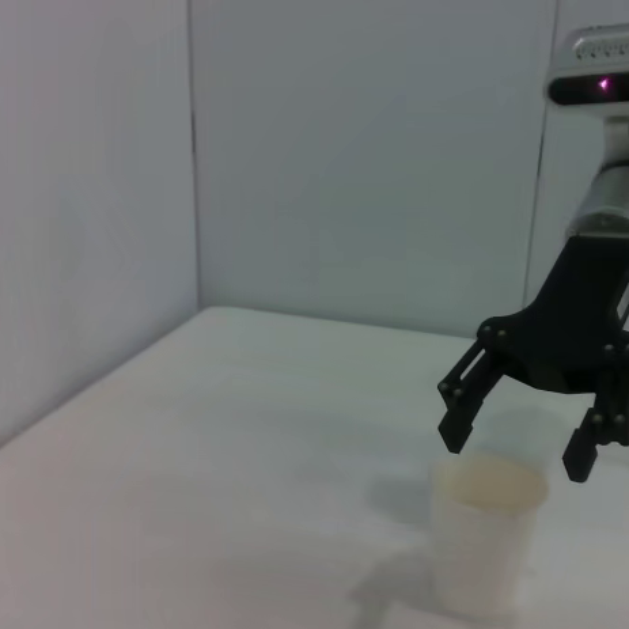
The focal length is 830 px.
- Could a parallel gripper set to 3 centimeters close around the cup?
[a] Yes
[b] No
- b
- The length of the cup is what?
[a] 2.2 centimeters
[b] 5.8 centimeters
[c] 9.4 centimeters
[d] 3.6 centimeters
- c
